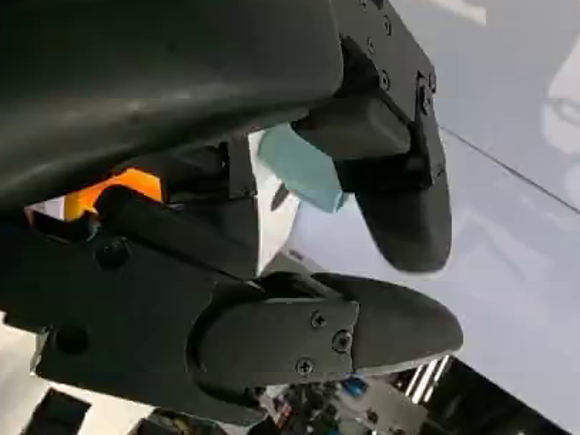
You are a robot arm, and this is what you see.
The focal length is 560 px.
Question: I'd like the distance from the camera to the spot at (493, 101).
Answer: 22.0 inches

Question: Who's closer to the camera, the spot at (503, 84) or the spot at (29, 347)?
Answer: the spot at (29, 347)

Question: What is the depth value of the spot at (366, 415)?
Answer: 145.2 inches

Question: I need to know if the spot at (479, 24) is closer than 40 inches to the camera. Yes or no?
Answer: yes

